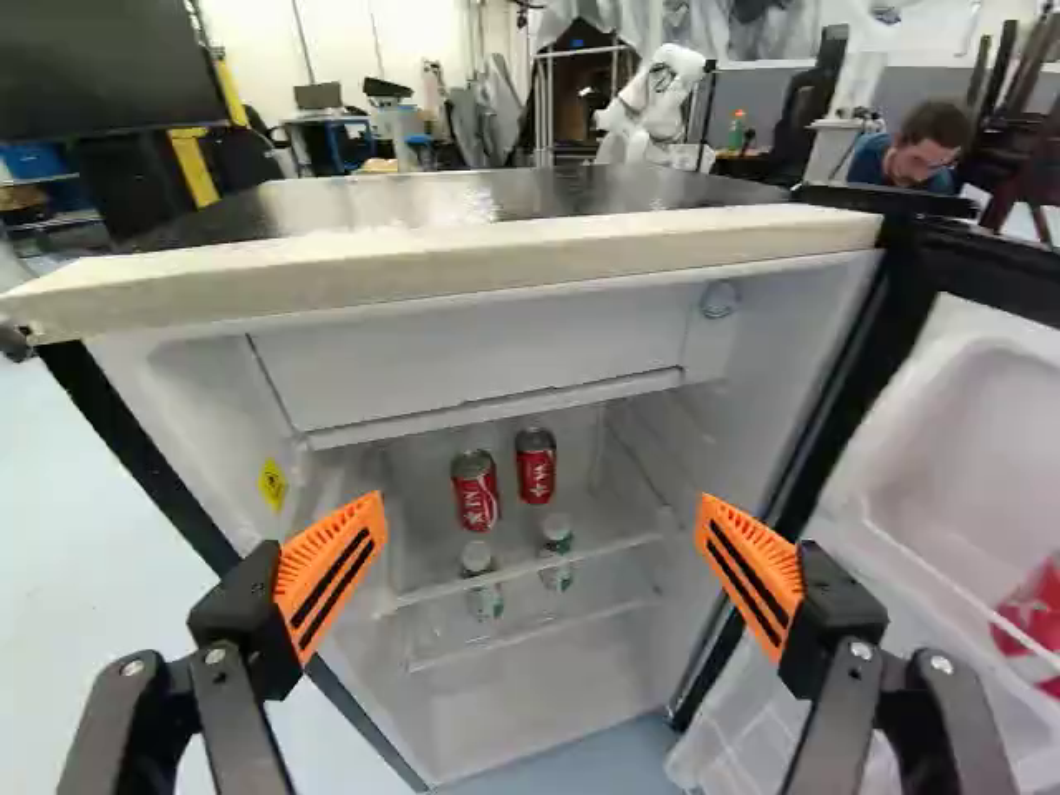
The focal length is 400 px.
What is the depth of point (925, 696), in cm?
9.3
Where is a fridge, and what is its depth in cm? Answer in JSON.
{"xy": [837, 371], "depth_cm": 28.7}
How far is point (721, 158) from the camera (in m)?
2.31
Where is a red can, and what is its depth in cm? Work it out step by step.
Pixel: (535, 443)
Endpoints: (535, 428), (535, 504)
Size in pixels = 504 - 428 = 76 px
Real size ≈ 11.0 cm
Depth = focal length · real size / size in pixels = 400 · 11.0 / 76 = 57.9 cm
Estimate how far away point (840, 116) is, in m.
1.22
